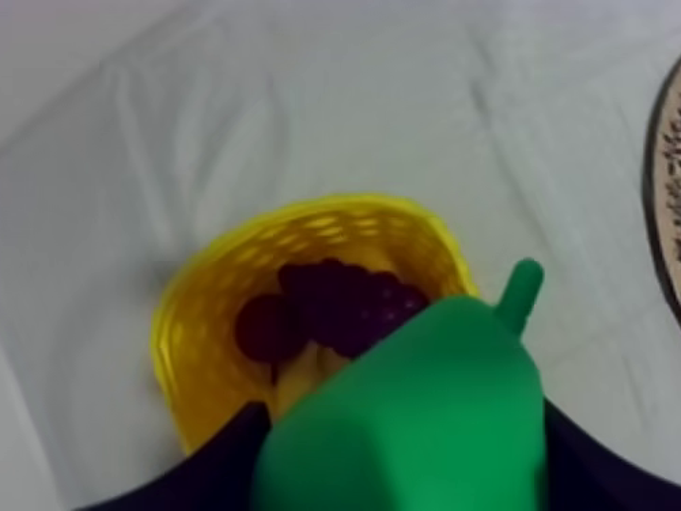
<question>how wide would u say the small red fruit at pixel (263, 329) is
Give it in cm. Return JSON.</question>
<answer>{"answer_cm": 4.2}</answer>
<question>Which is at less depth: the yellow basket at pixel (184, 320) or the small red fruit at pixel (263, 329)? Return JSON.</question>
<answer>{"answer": "yellow basket"}</answer>
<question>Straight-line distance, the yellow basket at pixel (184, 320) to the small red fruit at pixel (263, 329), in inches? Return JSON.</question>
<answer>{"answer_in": 2.4}</answer>
